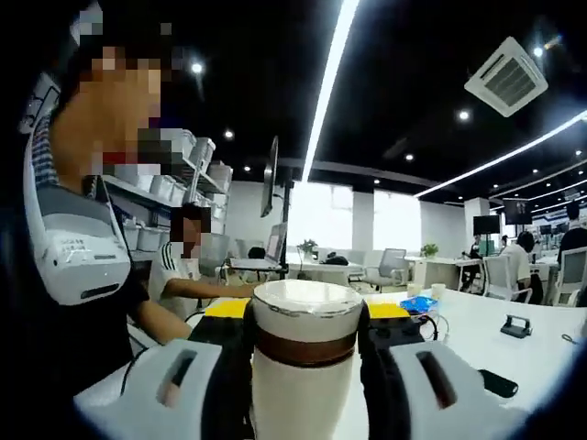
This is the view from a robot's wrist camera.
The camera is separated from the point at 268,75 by 1.97 m.
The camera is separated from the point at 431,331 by 0.40 m.
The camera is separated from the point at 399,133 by 2.81 m.
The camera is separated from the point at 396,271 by 2.44 m.
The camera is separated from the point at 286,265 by 1.06 m.
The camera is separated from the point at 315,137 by 2.82 m.
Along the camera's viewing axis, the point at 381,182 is 4.88 m out.
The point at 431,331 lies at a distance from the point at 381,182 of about 4.96 m.
